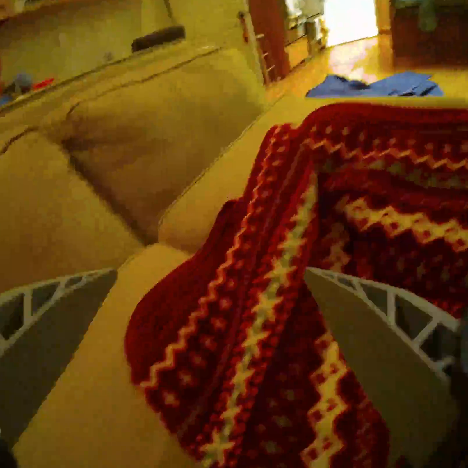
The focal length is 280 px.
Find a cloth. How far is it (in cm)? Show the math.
Pixel: (407, 83)
Edges: (317, 85), (436, 83)
Apparent span = sqrt((436 - 317)**2 + (85 - 83)**2) = 119 px
Actual span ~ 109.0 cm
Depth = focal length * actual span / apparent span = 280 * 109.0 / 119 = 256.5 cm
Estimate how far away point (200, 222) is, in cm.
45.7
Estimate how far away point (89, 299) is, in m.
0.092
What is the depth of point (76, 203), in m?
0.465
